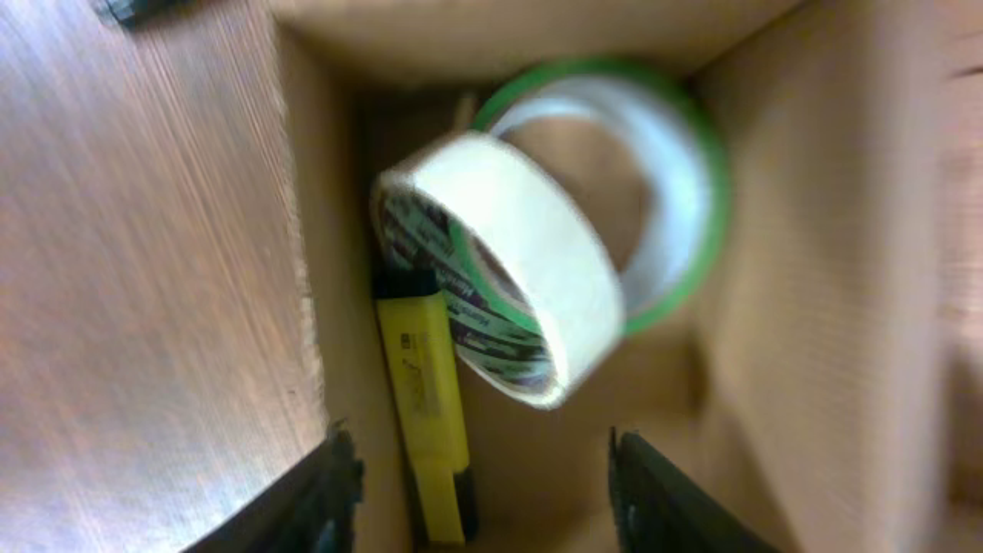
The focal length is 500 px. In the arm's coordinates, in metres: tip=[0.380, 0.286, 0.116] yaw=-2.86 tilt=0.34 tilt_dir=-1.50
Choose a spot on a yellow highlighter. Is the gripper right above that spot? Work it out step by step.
Yellow highlighter: at (410, 307)
Where the gripper would land: (469, 344)
Offset right in the image ≈ -0.022 m
Offset up in the image ≈ 0.015 m
Image right, in the arm's axes = (cos(yaw), sin(yaw)) = (cos(-2.86), sin(-2.86)) = (-0.961, -0.278)
Image up, in the arm's axes = (-sin(yaw), cos(yaw)) = (0.278, -0.961)
Move = offset right · image right + offset up · image up = -0.022 · (-0.961, -0.278) + 0.015 · (0.278, -0.961) = (0.025, -0.008) m
Target = tip + move = (0.380, 0.286) + (0.025, -0.008) = (0.405, 0.278) m
Distance to move = √(0.025² + (-0.008)²) = 0.026 m
Lined up (within 0.02 m)? 0.026 ≥ 0.02, so no
